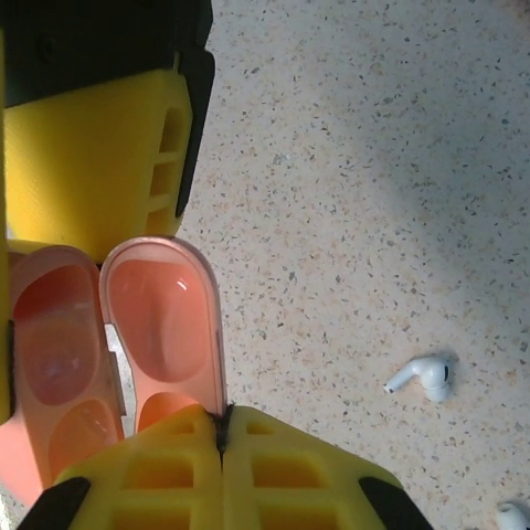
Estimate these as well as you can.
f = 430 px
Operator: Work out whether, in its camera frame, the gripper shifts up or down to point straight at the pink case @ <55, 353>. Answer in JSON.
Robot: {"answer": "up"}
